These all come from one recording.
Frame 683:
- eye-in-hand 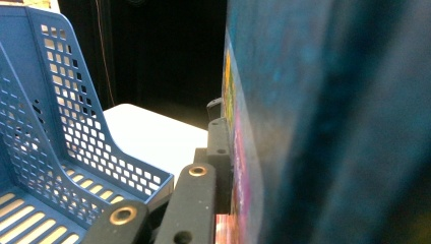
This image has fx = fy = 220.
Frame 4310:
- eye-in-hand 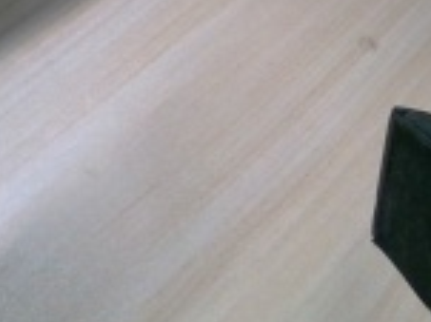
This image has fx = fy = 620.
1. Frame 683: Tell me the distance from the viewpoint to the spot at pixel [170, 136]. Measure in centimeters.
55.7 cm
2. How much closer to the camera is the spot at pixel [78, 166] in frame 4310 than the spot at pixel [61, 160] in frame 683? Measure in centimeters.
27.2 cm
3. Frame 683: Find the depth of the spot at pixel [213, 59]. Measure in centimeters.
129.7 cm
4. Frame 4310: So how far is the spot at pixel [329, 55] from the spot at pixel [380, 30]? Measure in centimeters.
2.4 cm
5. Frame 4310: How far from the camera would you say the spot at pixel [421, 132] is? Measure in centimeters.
9.4 cm
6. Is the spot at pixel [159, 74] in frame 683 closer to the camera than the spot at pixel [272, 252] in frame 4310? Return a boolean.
false
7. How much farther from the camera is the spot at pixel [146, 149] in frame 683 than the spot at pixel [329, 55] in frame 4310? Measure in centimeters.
30.5 cm
